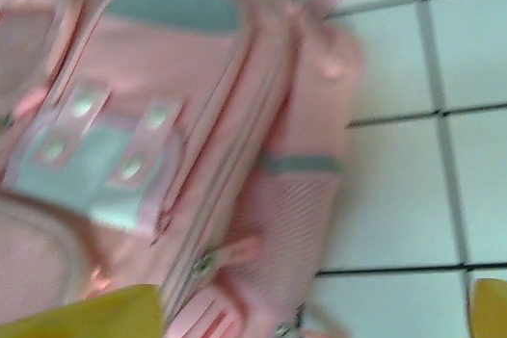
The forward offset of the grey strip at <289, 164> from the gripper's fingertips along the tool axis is 13 cm.
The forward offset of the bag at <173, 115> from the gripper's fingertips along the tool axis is 15 cm.
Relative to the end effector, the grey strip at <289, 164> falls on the left.
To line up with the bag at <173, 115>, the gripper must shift left.
